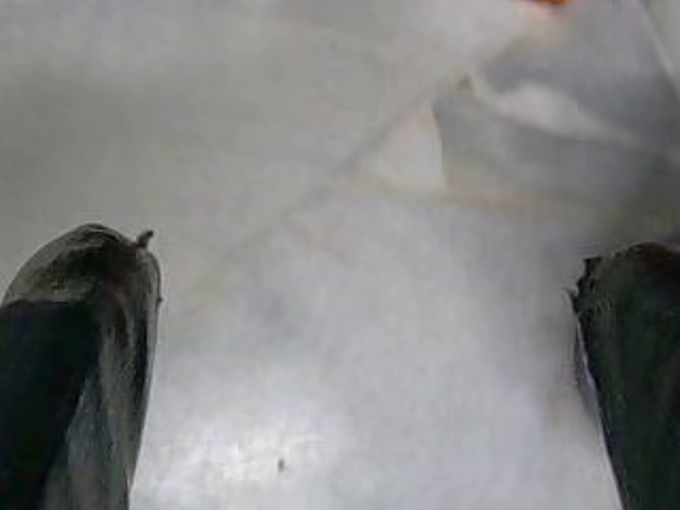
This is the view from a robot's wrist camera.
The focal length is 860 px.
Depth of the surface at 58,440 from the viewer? 62 mm
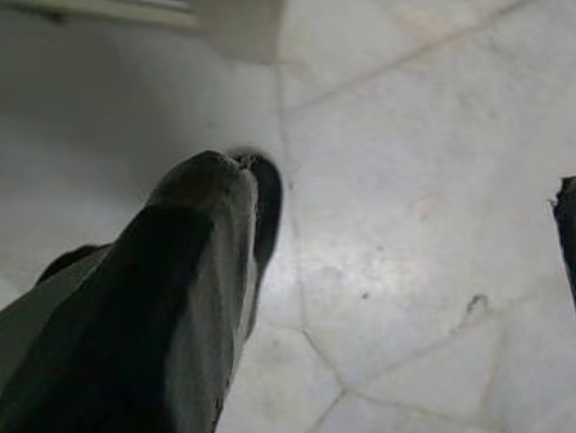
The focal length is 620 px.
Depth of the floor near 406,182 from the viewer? 624 mm
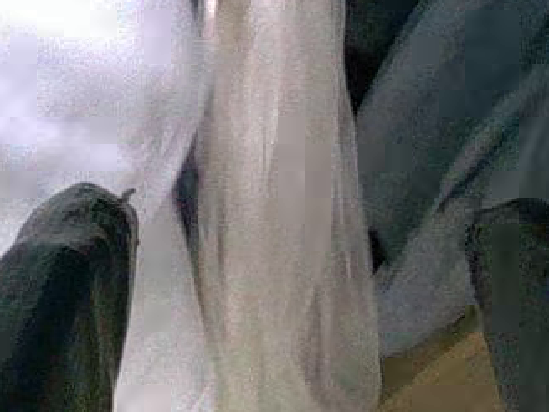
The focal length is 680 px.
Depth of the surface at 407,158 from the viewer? 390 mm
